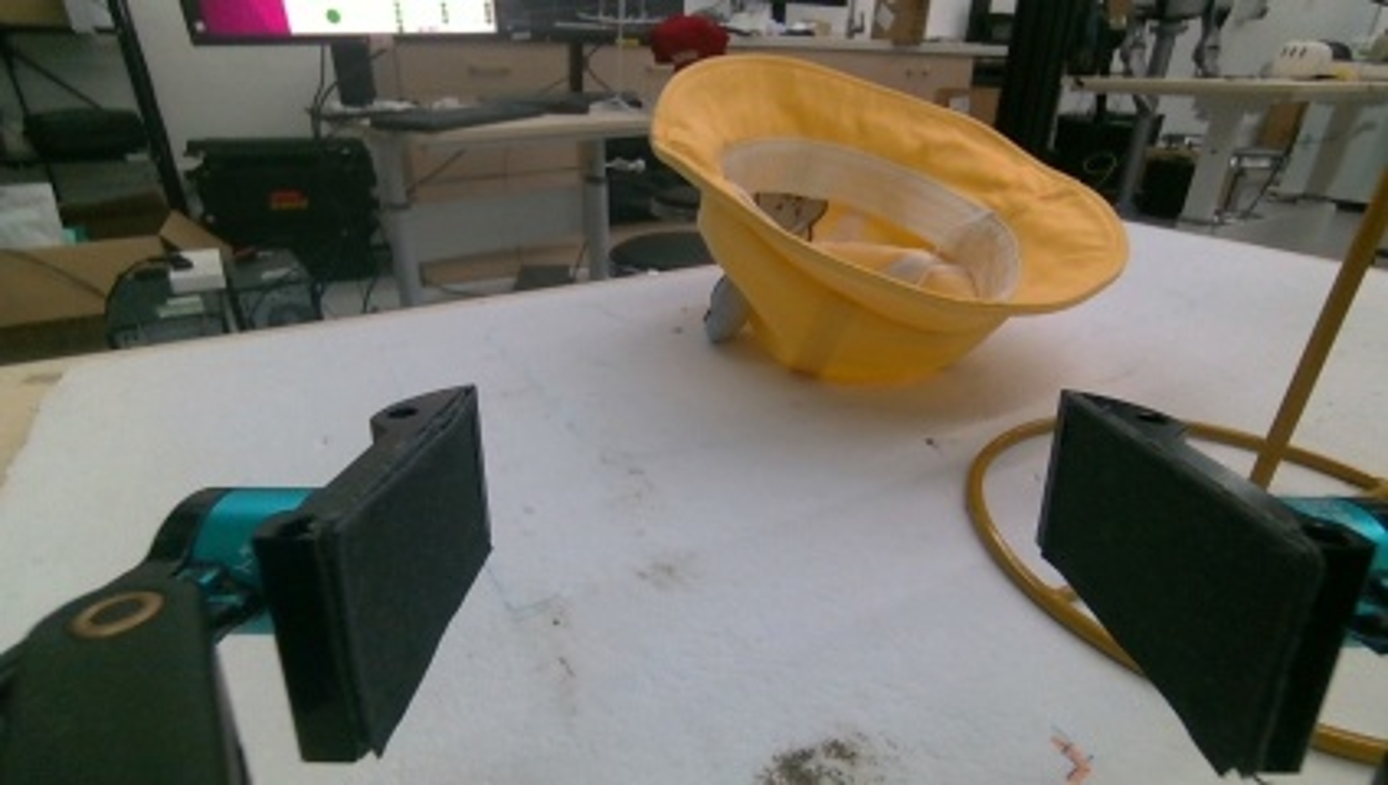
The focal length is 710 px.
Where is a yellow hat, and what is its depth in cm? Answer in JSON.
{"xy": [950, 237], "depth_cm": 37.5}
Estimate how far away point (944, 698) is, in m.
0.166
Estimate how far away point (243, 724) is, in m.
0.155
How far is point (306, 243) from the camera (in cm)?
244.0
